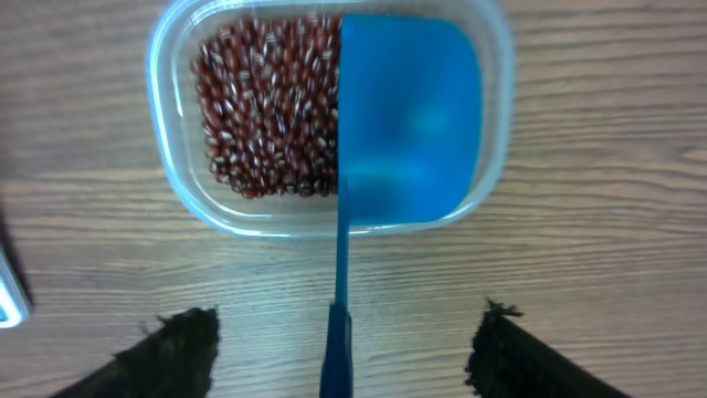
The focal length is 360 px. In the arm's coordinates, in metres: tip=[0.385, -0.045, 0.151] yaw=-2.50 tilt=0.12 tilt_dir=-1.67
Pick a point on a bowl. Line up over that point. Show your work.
Bowl: pixel (288, 216)
Where the gripper would land: (335, 193)
Gap right in the image ≈ -0.025 m
Gap up in the image ≈ -0.007 m
Image right, in the arm's axes = (cos(yaw), sin(yaw)) = (cos(-2.50), sin(-2.50)) = (-0.801, -0.598)
Image up, in the arm's axes = (-sin(yaw), cos(yaw)) = (0.598, -0.801)
Move = gap right × image right + gap up × image up = -0.025 × (-0.801, -0.598) + (-0.007) × (0.598, -0.801) = (0.016, 0.021) m
Target = tip + move = (0.385, -0.045) + (0.016, 0.021) = (0.401, -0.024) m
Distance to move = √(0.016² + 0.021²) = 0.026 m
Already lined up (within 0.02 m)? 0.026 ≥ 0.02, so no
